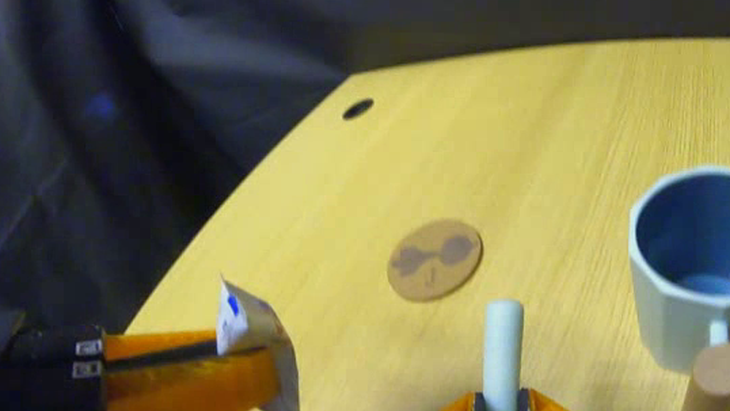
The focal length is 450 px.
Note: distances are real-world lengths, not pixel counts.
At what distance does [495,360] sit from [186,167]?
0.955 meters

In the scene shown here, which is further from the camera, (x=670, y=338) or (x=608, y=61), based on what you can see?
(x=608, y=61)

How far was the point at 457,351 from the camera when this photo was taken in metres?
0.271

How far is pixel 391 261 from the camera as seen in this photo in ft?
1.219

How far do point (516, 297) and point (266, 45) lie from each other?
0.622 m

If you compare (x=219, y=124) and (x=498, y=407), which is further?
(x=219, y=124)

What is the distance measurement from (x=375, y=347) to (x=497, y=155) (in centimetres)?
24.3

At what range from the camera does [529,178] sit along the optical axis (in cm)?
36.5

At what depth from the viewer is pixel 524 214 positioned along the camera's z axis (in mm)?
335

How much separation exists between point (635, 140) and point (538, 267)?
0.562ft

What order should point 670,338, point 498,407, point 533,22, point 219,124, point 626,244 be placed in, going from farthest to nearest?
point 219,124, point 533,22, point 626,244, point 670,338, point 498,407

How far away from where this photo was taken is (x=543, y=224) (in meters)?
0.317

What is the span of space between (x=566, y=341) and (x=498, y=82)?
411 millimetres

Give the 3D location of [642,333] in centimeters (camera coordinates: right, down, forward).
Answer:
(14.6, 8.1, 19.2)

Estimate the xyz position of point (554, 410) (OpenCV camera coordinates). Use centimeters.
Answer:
(5.3, 7.2, 11.0)

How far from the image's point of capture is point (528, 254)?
0.303 meters

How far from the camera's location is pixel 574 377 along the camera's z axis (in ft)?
0.700

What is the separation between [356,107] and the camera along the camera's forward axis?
0.686m

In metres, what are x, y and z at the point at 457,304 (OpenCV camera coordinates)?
(0.065, 0.082, 0.302)

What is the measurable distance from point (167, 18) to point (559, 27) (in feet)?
2.141

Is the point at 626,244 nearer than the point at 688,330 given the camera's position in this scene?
No

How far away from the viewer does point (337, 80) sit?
2.371ft

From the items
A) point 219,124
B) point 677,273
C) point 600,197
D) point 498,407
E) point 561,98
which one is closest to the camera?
point 498,407
